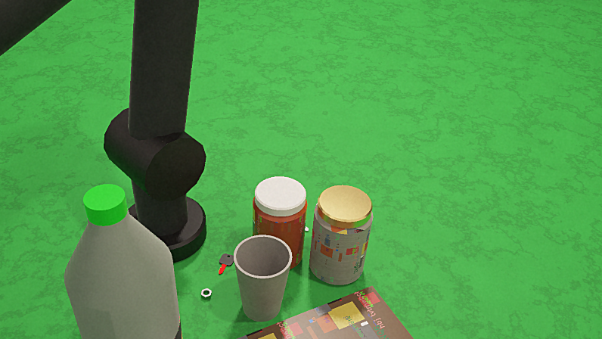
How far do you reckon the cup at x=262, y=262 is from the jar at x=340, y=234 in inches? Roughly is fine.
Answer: around 4 inches
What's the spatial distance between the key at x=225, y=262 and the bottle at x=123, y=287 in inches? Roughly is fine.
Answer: around 14 inches
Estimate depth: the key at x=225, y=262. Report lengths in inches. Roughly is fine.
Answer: around 30 inches
